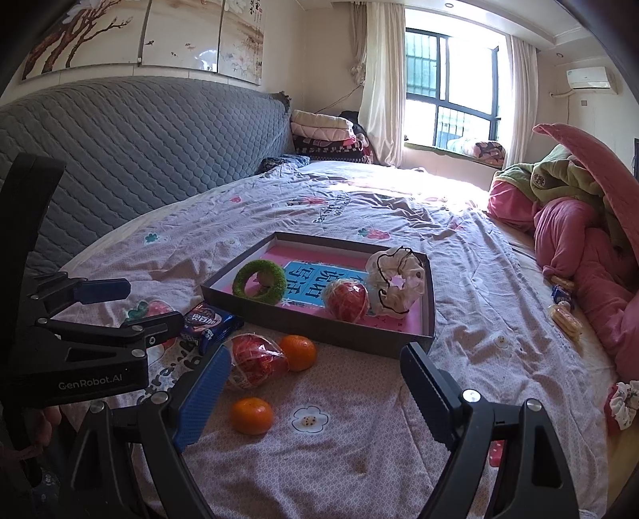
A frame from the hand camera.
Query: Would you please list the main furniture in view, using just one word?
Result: Bed
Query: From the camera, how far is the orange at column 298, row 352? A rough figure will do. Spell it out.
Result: twenty-three centimetres
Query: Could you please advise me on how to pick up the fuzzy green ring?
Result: Pinch one side gently.
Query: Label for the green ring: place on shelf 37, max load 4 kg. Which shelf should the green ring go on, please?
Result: The green ring should go on shelf 37.
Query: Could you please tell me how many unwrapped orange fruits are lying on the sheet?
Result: There are two unwrapped orange fruits on the sheet.
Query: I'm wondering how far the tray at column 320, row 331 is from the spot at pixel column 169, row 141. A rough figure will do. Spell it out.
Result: ninety-four centimetres
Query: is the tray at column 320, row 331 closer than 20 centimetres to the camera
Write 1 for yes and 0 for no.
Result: 0
